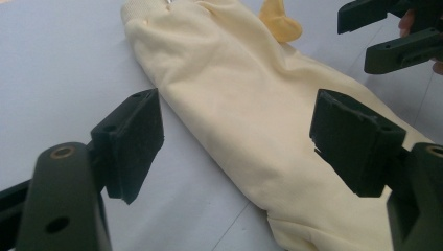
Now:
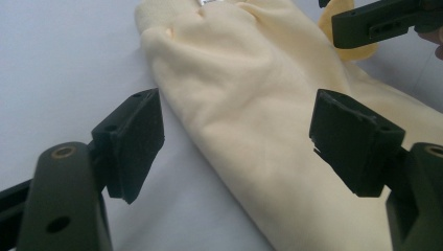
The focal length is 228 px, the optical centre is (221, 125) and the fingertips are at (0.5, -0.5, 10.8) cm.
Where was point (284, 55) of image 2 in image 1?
[231, 37]
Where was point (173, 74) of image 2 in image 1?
[149, 51]
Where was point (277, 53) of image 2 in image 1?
[226, 35]
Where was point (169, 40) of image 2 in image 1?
[145, 27]
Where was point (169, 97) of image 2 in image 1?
[146, 68]
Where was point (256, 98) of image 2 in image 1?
[208, 66]
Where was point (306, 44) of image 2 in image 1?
[250, 29]
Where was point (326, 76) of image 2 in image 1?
[266, 53]
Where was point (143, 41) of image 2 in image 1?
[126, 29]
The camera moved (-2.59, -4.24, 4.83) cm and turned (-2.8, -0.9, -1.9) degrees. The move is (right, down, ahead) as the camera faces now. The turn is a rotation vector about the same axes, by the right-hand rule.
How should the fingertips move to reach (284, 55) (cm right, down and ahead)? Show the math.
Match in image 1: (231, 37)
Lens distortion: small
Without the rotation = (231, 37) rotated by (2.8, 0.9, 1.9) degrees = (238, 24)
Parallax in x = 238 − 284 = -46 px
Pixels from centre = 238 − 221 = 17 px
Depth = (focal length × move right − pixels from centre × move ahead) / parallax = (228 × (-2.59) − 17 × 4.83) / (-46) = (-590.52 − 82.11) / (-46) = -672.63 / (-46) = 14.6 cm
Right of the camera = (x − centre x) × depth / focal length = (284 − 221) × 14.6 / 228 = 4.0 cm
Down from the camera = (y − centre y) × depth / focal length = (55 − 125) × 14.6 / 228 = -4.5 cm
Offset = (right, down, depth) − fingertips = (4.0, -4.5, 14.6) − (0.5, -0.5, 10.8) = (3.5, -4.0, 3.8) cm
If I closed now, would that point be between the fingertips? no
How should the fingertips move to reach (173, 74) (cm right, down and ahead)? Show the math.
Match in image 1: (149, 51)
Lens distortion: small
Without the rotation = (149, 51) rotated by (2.8, 0.9, 1.9) degrees = (154, 37)
Parallax in y = 37 − 74 = -37 px
Pixels from centre = 37 − 125 = -88 px
Depth = (focal length × move down − pixels from centre × move ahead) / parallax = (228 × (-4.24) − (-88) × 4.83) / (-37) = (-966.72 − (-425.04)) / (-37) = -541.68 / (-37) = 14.6 cm
Right of the camera = (x − centre x) × depth / focal length = (173 − 221) × 14.6 / 228 = -3.1 cm
Down from the camera = (y − centre y) × depth / focal length = (74 − 125) × 14.6 / 228 = -3.3 cm
Offset = (right, down, depth) − fingertips = (-3.1, -3.3, 14.6) − (0.5, -0.5, 10.8) = (-3.6, -2.8, 3.8) cm
If I closed now, would that point be between the fingertips? no
